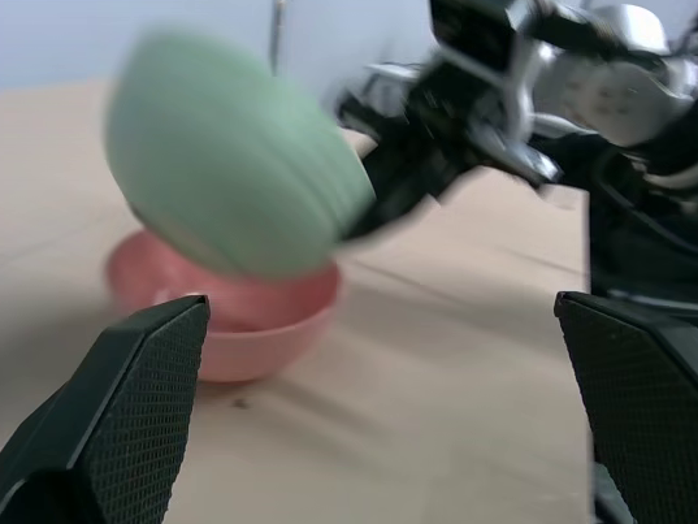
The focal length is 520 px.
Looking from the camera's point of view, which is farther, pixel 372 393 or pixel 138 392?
pixel 372 393

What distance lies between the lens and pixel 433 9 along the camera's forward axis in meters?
0.222

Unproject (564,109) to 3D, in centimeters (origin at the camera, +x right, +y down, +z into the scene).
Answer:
(12.9, -9.1, 30.8)

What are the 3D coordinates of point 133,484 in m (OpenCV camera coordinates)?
(-0.028, 0.029, 0.065)

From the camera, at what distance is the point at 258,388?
10.73 inches

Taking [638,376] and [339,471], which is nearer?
[638,376]

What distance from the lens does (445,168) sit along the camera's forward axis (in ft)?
0.813

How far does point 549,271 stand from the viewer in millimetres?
460

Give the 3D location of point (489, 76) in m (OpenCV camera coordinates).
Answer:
(0.062, -0.082, 0.228)

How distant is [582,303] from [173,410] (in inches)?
2.88

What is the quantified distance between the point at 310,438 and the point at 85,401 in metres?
0.202

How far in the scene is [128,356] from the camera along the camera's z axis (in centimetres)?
6.9

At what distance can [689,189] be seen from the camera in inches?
12.67

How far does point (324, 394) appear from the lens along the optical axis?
0.277m

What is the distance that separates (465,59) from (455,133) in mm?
33

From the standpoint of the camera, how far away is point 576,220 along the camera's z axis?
0.577m

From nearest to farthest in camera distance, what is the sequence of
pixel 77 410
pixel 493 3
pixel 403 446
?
pixel 77 410 → pixel 493 3 → pixel 403 446

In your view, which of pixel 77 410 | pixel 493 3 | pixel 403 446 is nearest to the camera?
pixel 77 410

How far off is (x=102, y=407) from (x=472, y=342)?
0.304 m

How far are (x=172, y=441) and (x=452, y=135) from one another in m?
0.196

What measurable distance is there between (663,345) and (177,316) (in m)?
0.073

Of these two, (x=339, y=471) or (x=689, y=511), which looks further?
(x=339, y=471)

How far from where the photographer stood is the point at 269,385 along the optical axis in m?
0.276
